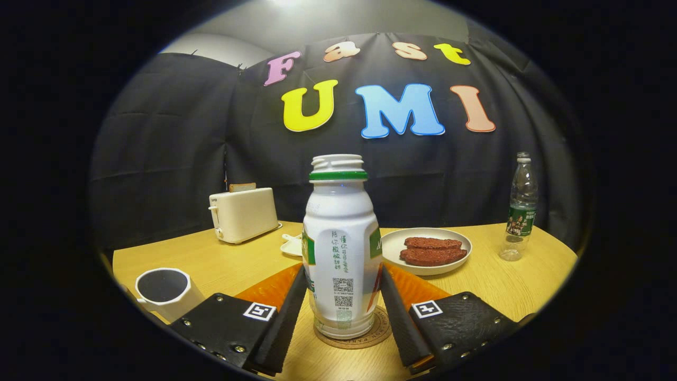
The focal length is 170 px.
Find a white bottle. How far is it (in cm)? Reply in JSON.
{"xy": [341, 234], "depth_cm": 9.1}
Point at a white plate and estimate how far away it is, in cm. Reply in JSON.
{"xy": [393, 238], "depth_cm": 37.3}
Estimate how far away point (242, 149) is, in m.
0.846
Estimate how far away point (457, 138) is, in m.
0.519
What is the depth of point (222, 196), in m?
0.430
